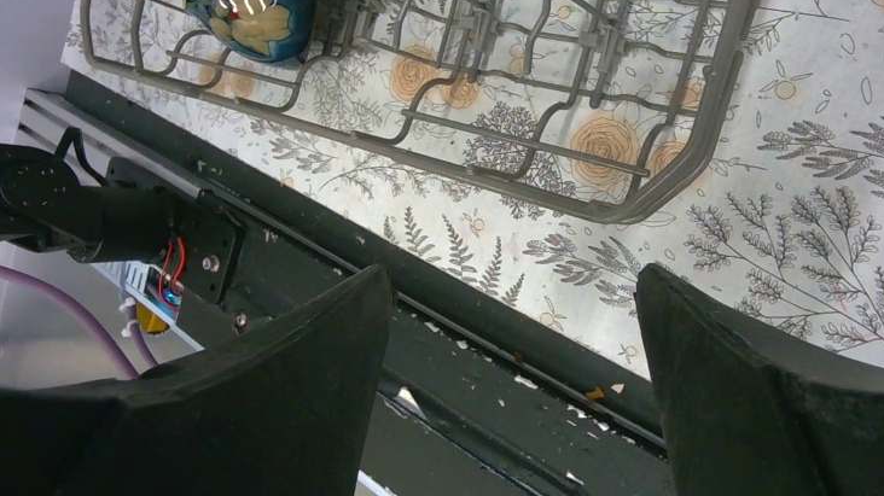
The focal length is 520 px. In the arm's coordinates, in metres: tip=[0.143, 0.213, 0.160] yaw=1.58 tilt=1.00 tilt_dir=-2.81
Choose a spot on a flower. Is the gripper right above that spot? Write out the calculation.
Flower: pixel (605, 139)
Going straight down, the gripper lands at: (642, 258)
Error right in the picture ≈ -0.020 m
Error up in the picture ≈ 0.067 m
Picture right, in the arm's axes = (cos(yaw), sin(yaw)) = (cos(1.58), sin(1.58)) = (-0.009, 1.000)
Picture up, in the arm's axes = (-sin(yaw), cos(yaw)) = (-1.000, -0.009)
Move = error right · picture right + error up · picture up = -0.020 · (-0.009, 1.000) + 0.067 · (-1.000, -0.009) = (-0.067, -0.021) m
Target = tip + move = (0.143, 0.213) + (-0.067, -0.021) = (0.076, 0.192) m
Length of the move = √((-0.067)² + (-0.021)²) = 0.070 m
Lined up (within 0.02 m)? 0.070 ≥ 0.02, so no
